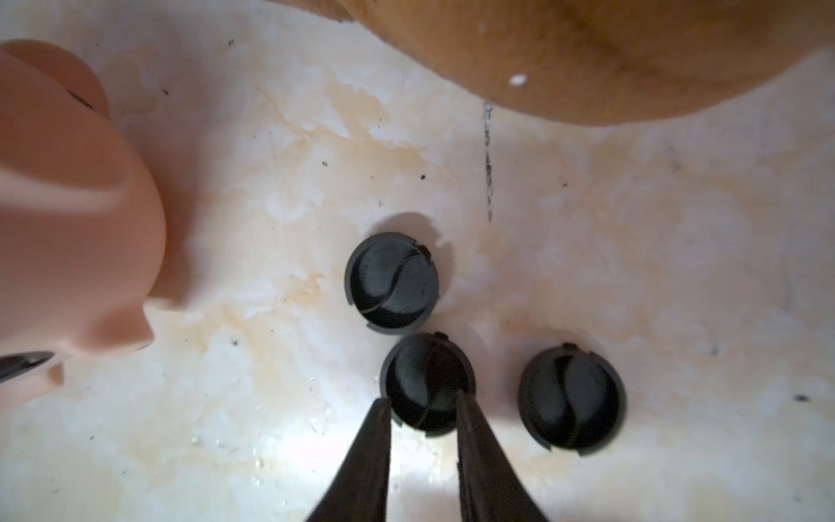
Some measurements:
Q: How far is the black plug near (x=426, y=384) from where the picture was taken?
A. 45 millimeters
B. 72 millimeters
C. 182 millimeters
D. 114 millimeters
A: D.
Q: How much left-right adjustment before the fingers are lined up with the black plug near (x=426, y=384)?
A: 2 millimeters right
